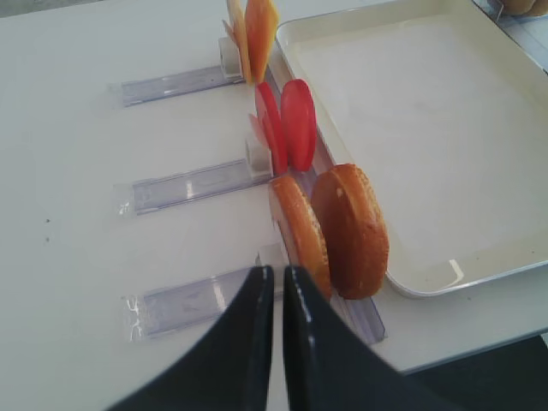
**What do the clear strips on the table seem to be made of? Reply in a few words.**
Clear plastic or acrylic

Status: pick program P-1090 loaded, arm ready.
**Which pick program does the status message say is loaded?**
The loaded pick program is P-1090.

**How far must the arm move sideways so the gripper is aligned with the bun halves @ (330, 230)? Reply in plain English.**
Maybe 40 millimeters right.

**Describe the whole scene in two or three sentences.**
Looking down at a white table, a row of what look like food slices stands upright in holders fixed to clear strips. They include yellow-orange pieces, red pieces and brown bread-like pieces. An off-white tray sits to their right, and dark gripper fingers reach in from the bottom edge.

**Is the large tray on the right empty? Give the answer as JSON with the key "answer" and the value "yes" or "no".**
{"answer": "yes"}

